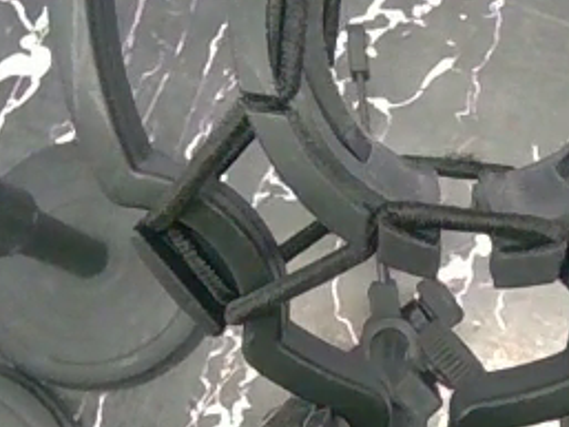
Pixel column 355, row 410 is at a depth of 0.123 m.
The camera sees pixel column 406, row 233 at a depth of 0.109 m.
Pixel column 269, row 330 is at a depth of 0.120 m.
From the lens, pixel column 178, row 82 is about 0.455 m away.
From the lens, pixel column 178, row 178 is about 0.111 m away.
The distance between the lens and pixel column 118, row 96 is 0.108 m.
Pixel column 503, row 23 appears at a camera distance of 0.446 m.
